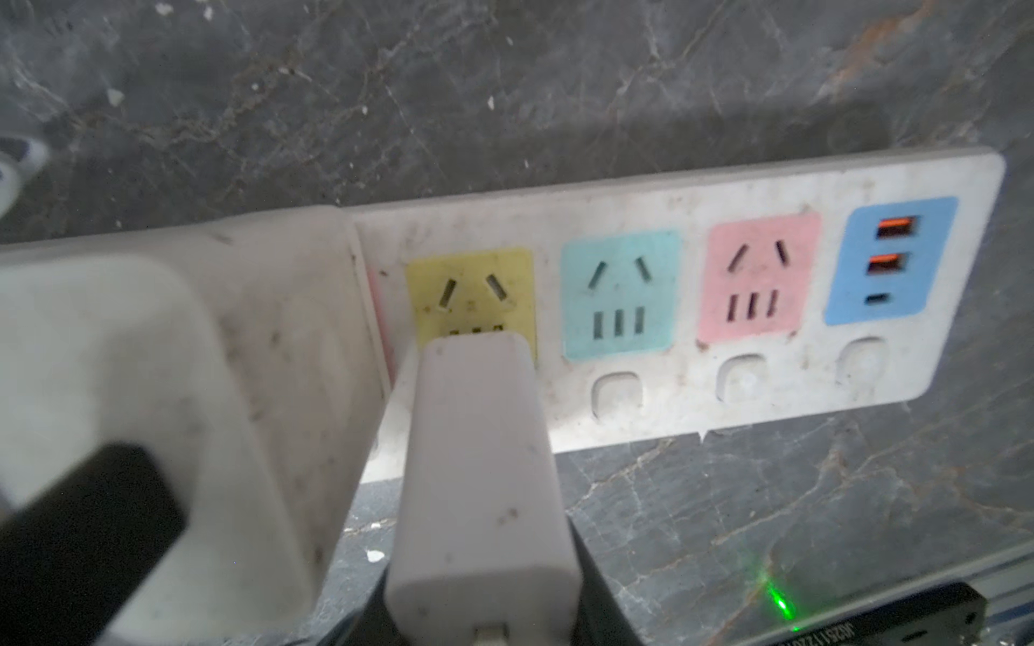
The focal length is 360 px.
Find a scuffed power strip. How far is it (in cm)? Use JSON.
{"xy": [699, 404], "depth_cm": 12.3}
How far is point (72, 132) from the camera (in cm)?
10.2
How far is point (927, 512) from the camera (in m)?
0.199
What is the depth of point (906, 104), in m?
0.125
